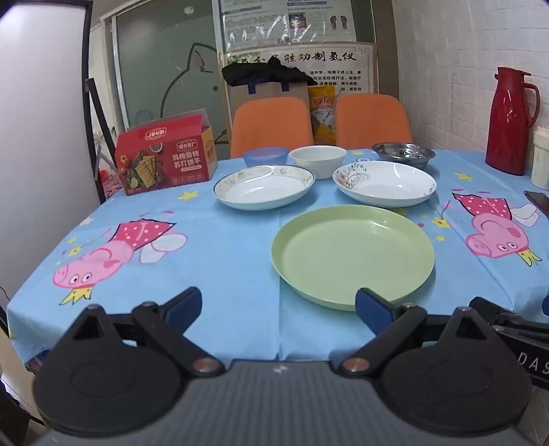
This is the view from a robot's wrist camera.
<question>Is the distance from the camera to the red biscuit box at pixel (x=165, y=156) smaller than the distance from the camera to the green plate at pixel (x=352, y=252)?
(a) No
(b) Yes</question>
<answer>(a) No</answer>
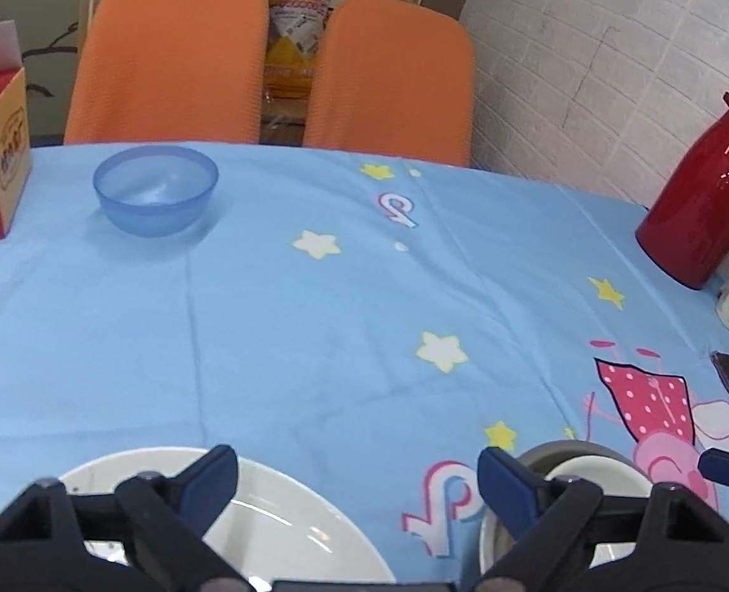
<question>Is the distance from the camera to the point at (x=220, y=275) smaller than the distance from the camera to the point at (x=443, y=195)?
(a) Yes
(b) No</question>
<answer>(a) Yes</answer>
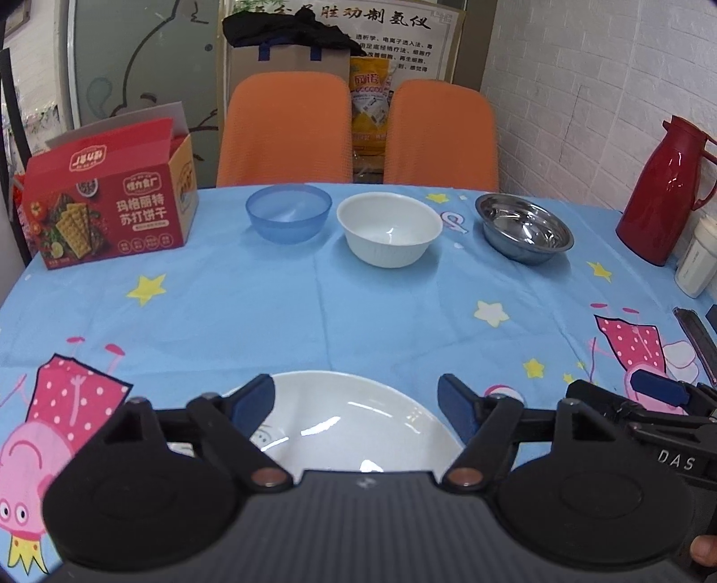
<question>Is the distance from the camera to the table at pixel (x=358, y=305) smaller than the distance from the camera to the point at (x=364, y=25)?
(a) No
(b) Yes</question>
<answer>(b) Yes</answer>
